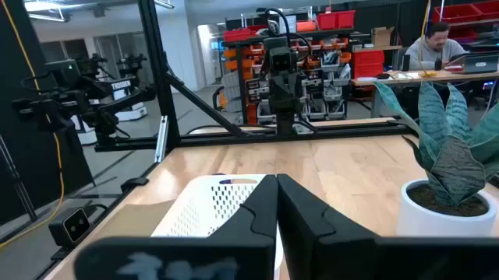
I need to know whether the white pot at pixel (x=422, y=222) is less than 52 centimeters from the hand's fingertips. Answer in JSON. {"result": true}
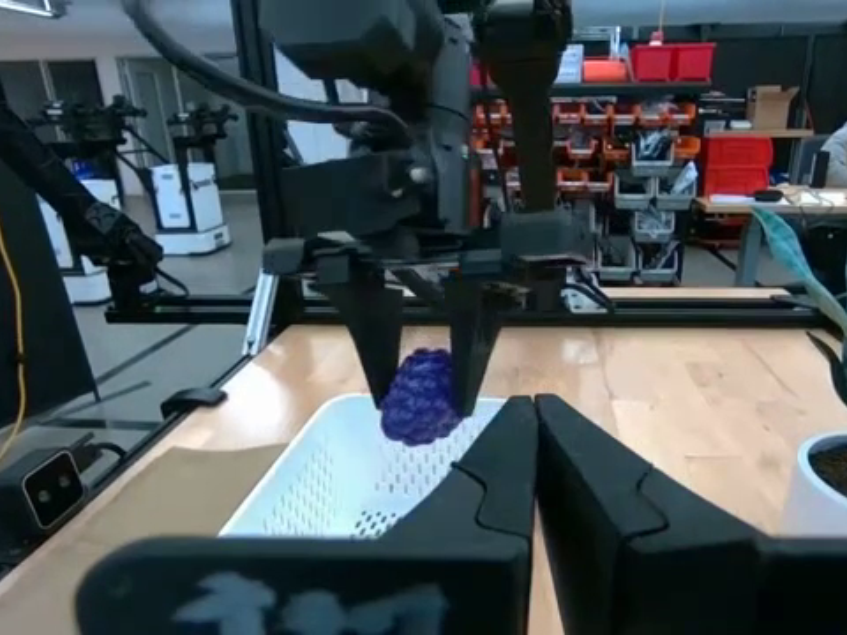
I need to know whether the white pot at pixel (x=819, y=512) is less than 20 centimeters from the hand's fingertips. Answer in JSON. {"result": false}
